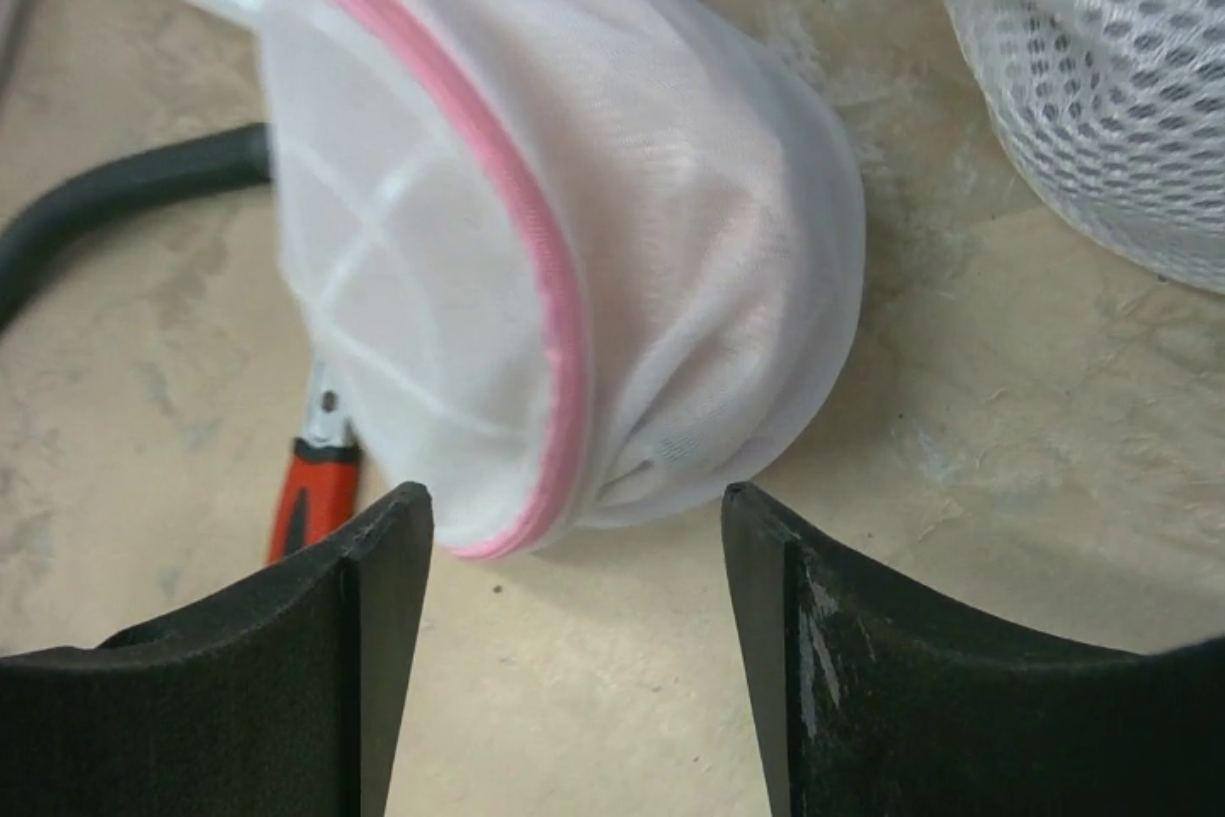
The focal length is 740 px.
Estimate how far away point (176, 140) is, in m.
0.363
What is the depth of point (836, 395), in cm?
21.6
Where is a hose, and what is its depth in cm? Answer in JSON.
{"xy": [216, 162], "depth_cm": 31.6}
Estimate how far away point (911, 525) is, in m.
0.205
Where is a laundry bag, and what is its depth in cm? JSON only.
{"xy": [567, 179], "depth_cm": 14.3}
